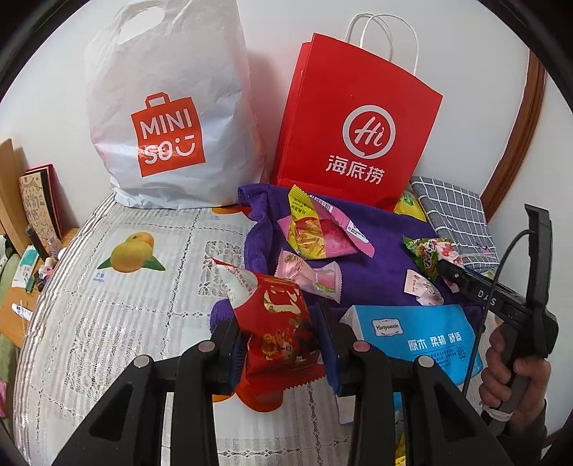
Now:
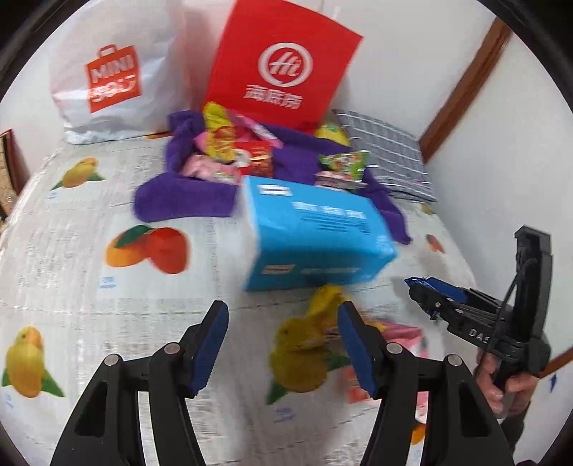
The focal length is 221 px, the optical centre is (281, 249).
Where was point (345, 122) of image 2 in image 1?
[421, 192]
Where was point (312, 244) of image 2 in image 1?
hidden
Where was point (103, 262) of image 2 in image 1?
hidden
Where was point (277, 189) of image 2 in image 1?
[388, 325]
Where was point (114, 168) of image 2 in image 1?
[176, 254]
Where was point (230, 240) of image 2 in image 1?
hidden
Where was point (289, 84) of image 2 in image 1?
[373, 155]
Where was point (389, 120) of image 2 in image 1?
[456, 182]
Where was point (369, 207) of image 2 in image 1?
[463, 324]
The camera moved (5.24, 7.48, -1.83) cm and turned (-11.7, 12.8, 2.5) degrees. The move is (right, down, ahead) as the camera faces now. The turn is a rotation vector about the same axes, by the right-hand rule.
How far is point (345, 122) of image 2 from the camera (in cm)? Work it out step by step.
In image 1: (421, 192)
Lens distortion: too large to triangulate
Depth: about 42.7 cm
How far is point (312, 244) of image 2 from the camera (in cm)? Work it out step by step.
In image 1: hidden, so can't triangulate
Depth: about 16.6 cm
